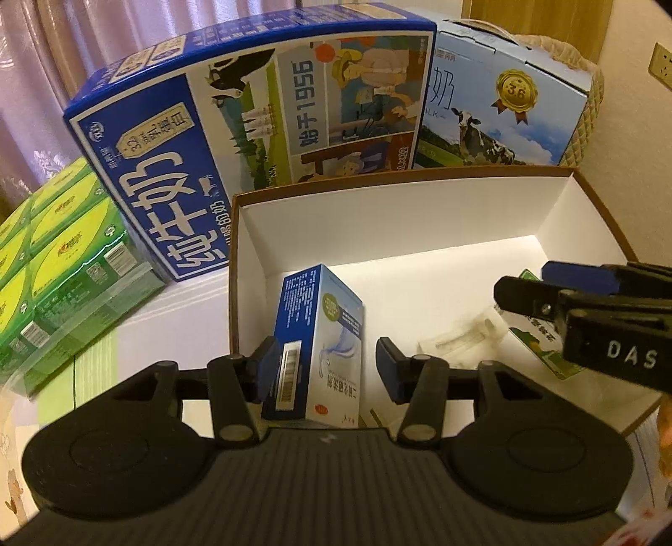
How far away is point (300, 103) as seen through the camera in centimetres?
21.0

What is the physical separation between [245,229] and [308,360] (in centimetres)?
12.1

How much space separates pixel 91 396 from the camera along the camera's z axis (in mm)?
248

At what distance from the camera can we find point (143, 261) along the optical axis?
10.82 inches

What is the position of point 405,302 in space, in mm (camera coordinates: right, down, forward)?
(77, 35, 305)

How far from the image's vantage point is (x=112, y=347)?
28.2 cm

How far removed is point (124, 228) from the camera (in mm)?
248

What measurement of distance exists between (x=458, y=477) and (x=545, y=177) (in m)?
0.315

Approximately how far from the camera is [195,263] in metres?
0.311

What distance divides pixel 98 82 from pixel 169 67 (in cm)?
7.0

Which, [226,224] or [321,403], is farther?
[226,224]

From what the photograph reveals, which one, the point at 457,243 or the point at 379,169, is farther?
the point at 457,243

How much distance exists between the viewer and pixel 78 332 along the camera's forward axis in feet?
0.821

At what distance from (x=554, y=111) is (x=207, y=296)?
41.1cm

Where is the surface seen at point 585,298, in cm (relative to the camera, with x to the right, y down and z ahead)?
(10.5, 1.3, 9.6)

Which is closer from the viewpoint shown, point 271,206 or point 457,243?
point 271,206

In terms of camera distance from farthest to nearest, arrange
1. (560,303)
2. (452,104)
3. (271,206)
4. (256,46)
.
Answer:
(452,104) > (271,206) > (256,46) > (560,303)

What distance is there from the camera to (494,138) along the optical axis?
0.988ft

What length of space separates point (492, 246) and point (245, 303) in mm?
286

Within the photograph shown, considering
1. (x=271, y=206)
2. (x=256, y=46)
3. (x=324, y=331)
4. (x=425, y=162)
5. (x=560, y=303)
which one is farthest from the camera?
(x=425, y=162)

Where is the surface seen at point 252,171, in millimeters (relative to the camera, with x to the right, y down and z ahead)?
(-63, -80, 247)

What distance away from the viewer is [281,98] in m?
0.201

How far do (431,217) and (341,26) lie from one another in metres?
0.189
